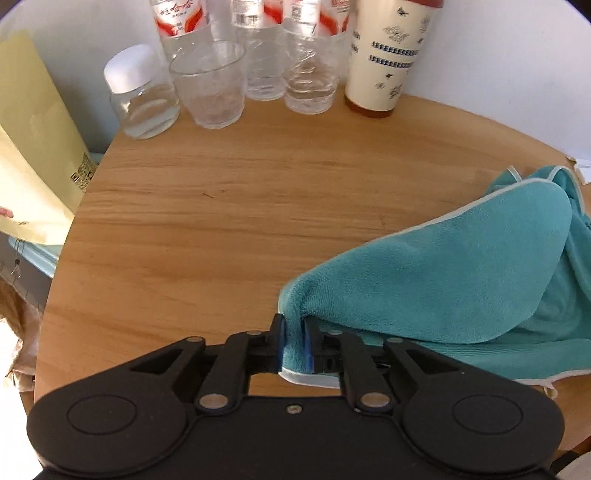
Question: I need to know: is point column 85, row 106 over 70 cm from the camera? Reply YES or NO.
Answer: NO

